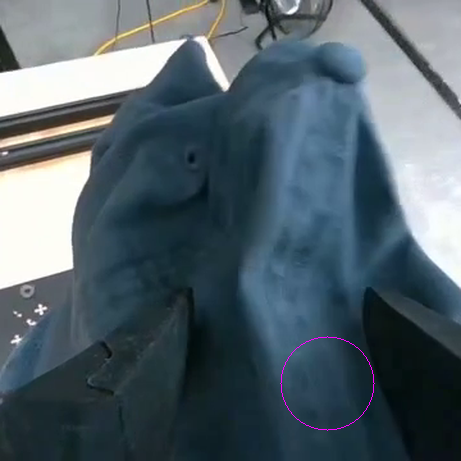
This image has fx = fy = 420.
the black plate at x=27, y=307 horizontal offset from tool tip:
153 mm to the left
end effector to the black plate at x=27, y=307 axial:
138 mm
